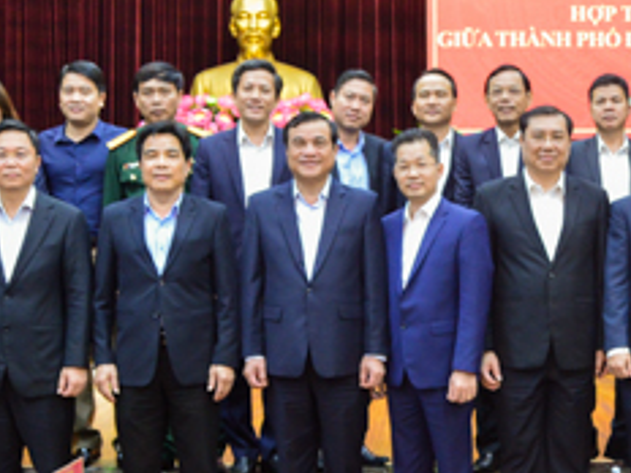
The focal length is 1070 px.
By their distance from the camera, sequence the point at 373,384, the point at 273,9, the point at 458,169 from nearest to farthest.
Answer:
the point at 373,384 < the point at 458,169 < the point at 273,9

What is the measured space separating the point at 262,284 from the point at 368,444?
3.90 feet

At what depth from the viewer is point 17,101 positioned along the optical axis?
6.77m

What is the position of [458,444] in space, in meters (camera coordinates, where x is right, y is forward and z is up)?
(0.41, 3.07, -0.60)

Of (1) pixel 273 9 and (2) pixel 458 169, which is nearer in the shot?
(2) pixel 458 169

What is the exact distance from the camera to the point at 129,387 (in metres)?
3.16

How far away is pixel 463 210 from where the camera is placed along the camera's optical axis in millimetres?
3014

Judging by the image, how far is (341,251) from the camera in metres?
3.04

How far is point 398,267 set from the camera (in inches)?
122

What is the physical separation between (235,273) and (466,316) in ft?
2.25

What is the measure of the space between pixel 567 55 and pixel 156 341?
3.83 metres

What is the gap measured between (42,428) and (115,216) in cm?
62

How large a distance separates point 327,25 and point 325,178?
3.62 metres

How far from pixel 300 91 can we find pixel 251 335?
315 centimetres

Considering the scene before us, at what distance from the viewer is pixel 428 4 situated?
6.29 metres

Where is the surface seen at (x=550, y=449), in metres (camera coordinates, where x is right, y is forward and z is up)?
(0.69, 3.08, -0.63)

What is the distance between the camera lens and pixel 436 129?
3.67 metres

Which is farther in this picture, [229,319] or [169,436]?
[169,436]

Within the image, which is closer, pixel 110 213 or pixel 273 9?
pixel 110 213

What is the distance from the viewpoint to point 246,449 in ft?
12.0

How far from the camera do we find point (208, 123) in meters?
4.28

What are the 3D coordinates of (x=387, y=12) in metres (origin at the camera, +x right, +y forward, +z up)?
(0.44, 6.48, 1.37)

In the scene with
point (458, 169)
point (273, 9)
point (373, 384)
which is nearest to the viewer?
point (373, 384)
